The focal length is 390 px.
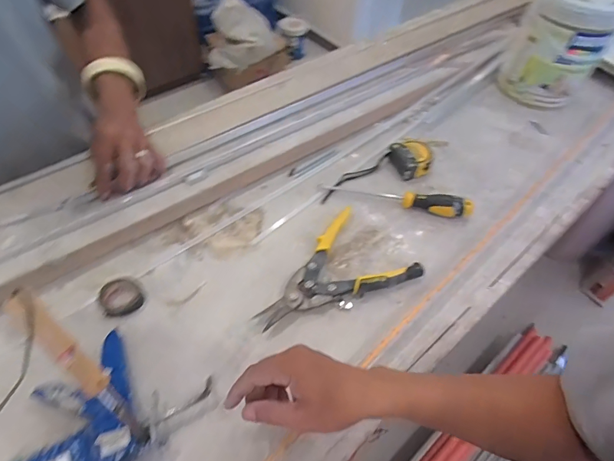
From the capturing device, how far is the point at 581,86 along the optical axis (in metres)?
0.780

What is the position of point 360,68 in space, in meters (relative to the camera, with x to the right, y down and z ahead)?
(0.119, -0.359, 0.859)

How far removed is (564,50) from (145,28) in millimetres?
1774

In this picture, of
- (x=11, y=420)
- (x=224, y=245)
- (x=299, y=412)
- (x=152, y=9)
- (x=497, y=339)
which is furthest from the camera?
(x=152, y=9)

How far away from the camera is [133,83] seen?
640 millimetres

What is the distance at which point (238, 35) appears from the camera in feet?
6.159

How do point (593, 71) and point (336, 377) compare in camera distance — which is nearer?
point (336, 377)

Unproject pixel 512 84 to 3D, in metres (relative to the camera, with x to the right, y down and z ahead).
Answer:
(0.418, -0.298, 0.792)

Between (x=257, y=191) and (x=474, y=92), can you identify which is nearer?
(x=257, y=191)

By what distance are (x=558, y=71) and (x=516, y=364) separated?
89.8 centimetres

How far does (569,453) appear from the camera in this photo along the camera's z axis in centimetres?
35.1

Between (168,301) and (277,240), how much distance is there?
17.4cm

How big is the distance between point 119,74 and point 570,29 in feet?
2.536

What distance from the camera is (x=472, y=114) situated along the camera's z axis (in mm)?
783

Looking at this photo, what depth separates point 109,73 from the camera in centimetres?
60.3

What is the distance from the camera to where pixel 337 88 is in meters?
0.751

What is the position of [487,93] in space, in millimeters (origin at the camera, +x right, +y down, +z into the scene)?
(375, -285, 809)

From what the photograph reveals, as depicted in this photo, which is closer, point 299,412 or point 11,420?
point 299,412

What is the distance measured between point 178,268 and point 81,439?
230mm

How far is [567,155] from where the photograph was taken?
0.736m

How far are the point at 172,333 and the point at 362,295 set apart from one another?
9.90 inches

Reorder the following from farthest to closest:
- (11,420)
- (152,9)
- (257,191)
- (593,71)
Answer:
1. (152,9)
2. (593,71)
3. (257,191)
4. (11,420)

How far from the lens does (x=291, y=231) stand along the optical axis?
59.7 cm
